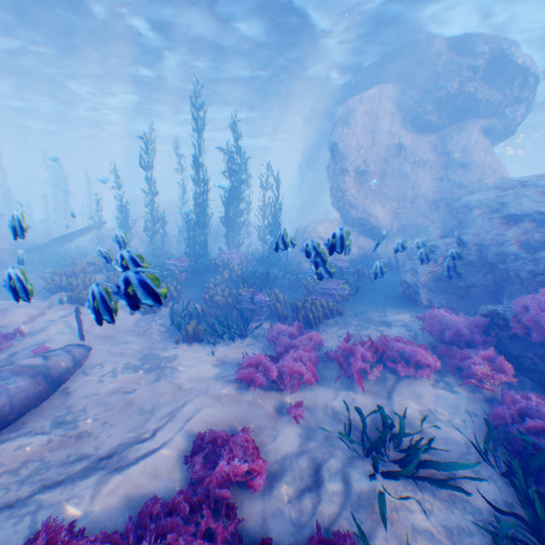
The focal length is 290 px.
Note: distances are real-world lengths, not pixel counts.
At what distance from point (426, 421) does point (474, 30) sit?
18.7 metres

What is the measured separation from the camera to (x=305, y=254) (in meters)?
5.78

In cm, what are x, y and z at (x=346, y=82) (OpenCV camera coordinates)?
(515, -1313, 2043)

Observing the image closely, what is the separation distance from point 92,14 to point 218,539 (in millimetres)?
20897

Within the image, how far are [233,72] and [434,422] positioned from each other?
22511mm

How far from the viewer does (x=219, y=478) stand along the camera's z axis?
3820mm

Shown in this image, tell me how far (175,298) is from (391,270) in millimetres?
9253

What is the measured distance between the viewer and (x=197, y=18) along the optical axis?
14.4 meters

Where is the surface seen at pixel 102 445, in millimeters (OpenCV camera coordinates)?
(-2737, 2784, 4584)

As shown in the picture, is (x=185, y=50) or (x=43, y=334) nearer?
(x=43, y=334)

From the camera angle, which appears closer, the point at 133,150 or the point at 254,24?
the point at 254,24

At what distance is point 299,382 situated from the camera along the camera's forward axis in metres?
6.35

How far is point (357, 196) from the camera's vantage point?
1499 centimetres

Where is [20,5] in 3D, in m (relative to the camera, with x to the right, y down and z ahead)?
(-12.00, -12.67, 13.94)

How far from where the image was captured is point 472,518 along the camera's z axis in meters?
3.70

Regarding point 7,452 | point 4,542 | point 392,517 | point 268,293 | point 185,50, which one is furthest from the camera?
point 185,50

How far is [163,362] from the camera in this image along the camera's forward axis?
7.15 metres

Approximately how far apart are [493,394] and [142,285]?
6623 millimetres

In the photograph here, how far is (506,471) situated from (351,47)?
19646mm

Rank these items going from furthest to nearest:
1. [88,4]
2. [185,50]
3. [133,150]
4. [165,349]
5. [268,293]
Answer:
[133,150], [185,50], [88,4], [268,293], [165,349]

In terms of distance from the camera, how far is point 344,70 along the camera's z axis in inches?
747

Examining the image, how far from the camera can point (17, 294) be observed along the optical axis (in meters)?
4.07

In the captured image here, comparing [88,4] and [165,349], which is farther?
[88,4]
